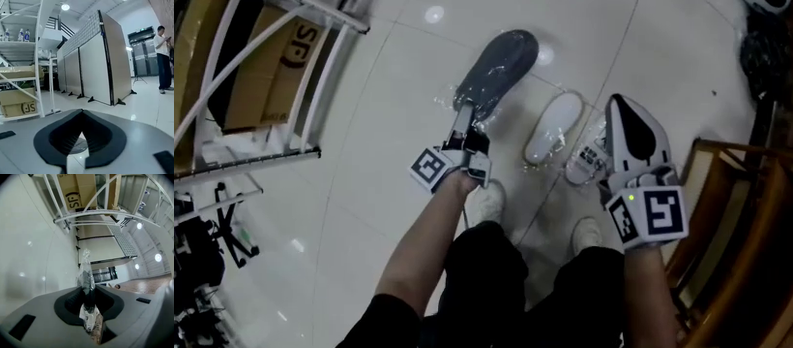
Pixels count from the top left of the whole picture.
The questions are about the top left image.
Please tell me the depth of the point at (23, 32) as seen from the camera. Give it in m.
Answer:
Along the camera's viewing axis, the point at (23, 32) is 0.84m out.
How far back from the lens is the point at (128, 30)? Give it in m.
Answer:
From the viewpoint of this photo, the point at (128, 30) is 4.10m away.
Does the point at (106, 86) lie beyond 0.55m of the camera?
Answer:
Yes
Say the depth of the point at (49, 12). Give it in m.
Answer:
The range from the camera to the point at (49, 12) is 1.34m.
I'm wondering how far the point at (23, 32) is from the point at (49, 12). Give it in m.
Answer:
The distance from the point at (49, 12) to the point at (23, 32) is 1.21m.
